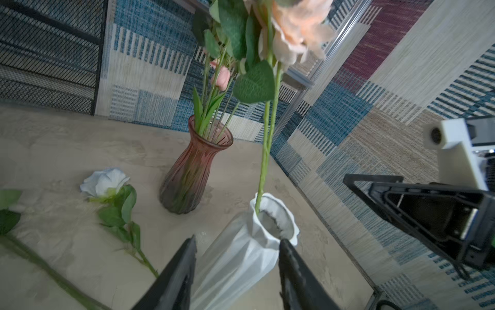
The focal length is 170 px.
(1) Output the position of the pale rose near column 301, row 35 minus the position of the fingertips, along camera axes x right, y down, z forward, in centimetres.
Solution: (5.1, -13.5, 4.1)
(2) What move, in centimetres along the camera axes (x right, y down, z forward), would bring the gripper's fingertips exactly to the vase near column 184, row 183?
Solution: (-11.5, 1.7, 28.3)
